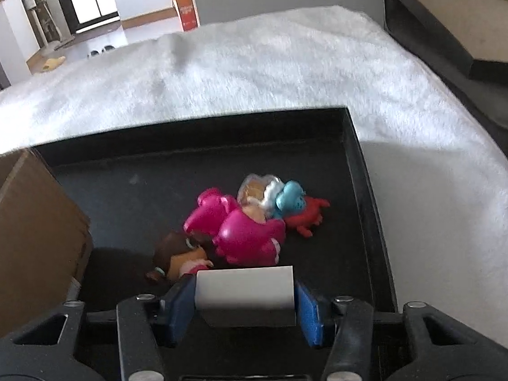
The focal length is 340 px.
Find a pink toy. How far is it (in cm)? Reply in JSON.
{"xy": [213, 204], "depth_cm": 20.8}
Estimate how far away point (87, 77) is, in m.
0.524
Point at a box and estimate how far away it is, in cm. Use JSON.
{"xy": [30, 250], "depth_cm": 15.6}
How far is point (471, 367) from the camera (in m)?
0.052
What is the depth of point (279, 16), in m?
0.534
